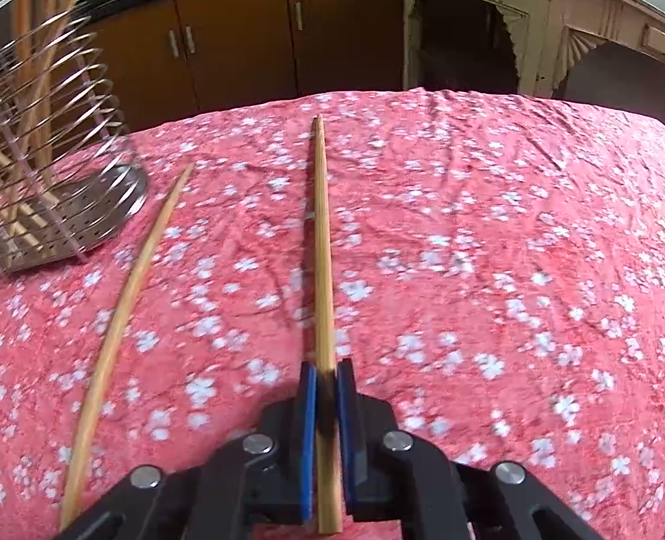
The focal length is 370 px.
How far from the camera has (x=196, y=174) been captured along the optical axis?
0.22 metres

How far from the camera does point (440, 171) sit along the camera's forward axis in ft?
0.70

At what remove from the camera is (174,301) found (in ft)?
0.50

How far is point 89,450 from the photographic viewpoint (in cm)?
10.5

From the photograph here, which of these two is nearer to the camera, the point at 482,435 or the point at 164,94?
the point at 482,435

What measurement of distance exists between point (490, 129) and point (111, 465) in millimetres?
317

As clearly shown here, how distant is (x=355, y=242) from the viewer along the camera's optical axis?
174mm

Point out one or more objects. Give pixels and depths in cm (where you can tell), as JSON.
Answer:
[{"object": "shiny wire-metal utensil holder", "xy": [49, 194]}, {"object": "wrinkly red floral tablecloth", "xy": [535, 265], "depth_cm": 16.0}]

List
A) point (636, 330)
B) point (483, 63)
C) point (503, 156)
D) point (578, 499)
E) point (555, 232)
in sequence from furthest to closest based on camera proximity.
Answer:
point (483, 63), point (503, 156), point (555, 232), point (636, 330), point (578, 499)

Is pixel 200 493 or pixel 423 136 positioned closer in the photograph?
pixel 200 493

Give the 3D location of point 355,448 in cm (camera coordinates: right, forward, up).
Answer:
(0.6, 7.8, -4.2)

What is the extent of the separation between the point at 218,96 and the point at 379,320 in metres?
1.29

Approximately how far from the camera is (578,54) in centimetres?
47.0

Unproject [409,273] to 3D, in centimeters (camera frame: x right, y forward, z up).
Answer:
(3.4, 15.9, -0.1)

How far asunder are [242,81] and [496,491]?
1.36 m

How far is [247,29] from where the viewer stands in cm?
100.9

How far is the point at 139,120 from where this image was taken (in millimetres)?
1153

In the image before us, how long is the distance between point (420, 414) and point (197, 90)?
1.34m
